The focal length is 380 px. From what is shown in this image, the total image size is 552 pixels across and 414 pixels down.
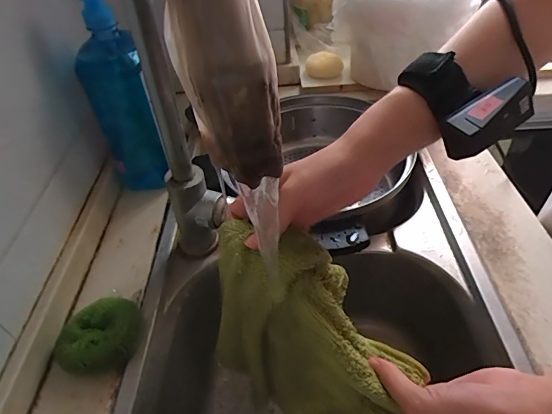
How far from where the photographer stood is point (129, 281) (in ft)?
1.528

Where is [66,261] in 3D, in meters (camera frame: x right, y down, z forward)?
(-0.242, 0.063, 0.442)

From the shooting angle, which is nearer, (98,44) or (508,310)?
(508,310)

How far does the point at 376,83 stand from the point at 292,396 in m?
0.605

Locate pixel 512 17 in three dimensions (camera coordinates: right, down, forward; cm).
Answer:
(18.6, -14.8, 30.0)

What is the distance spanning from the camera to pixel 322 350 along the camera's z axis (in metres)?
0.292

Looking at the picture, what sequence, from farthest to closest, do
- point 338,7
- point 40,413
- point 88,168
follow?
point 338,7 → point 88,168 → point 40,413

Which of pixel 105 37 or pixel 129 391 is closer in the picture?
pixel 129 391

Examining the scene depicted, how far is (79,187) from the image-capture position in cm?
52.1

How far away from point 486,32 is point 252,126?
240 millimetres

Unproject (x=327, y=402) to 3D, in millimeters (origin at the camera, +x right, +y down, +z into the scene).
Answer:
(41, 157, 308)

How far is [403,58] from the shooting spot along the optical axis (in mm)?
664

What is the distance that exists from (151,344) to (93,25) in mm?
368

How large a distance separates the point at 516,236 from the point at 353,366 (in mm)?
325

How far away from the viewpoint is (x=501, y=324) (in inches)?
15.76

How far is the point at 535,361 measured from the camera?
0.376 m

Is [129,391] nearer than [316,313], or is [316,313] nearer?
[316,313]

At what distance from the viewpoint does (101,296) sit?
44.7cm

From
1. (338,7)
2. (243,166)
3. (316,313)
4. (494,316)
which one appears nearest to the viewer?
(243,166)

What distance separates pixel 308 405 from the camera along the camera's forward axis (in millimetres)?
317

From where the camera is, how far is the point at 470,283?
44.2 centimetres

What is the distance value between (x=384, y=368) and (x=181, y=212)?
0.887 ft

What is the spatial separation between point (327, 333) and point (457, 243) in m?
0.270
